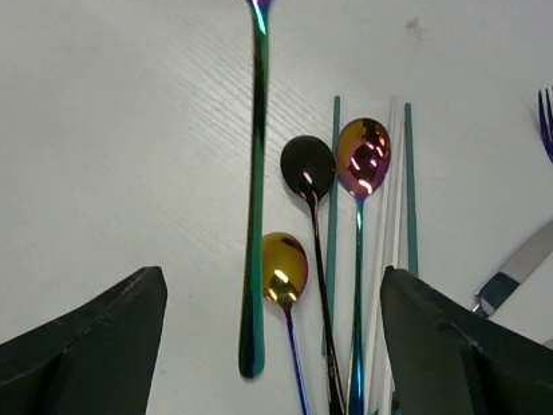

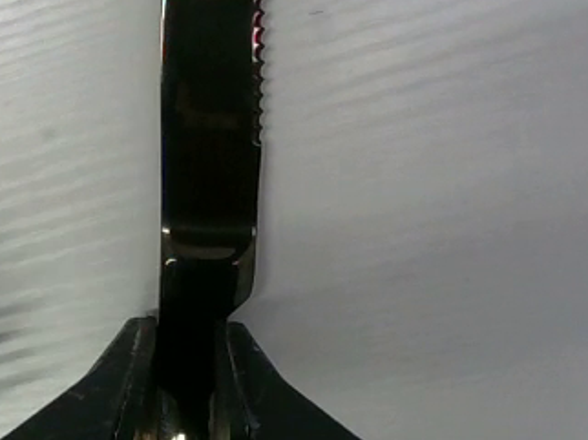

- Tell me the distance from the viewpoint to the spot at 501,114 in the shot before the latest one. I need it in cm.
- 38.9 centimetres
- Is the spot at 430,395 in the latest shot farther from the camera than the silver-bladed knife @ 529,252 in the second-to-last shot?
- No
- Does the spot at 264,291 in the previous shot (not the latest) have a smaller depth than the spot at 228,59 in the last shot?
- No
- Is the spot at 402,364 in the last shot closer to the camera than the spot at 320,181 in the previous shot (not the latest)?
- Yes
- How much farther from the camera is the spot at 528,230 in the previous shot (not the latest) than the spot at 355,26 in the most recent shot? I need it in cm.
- 23.3 centimetres
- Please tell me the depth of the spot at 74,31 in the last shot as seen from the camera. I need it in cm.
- 13.3 centimetres
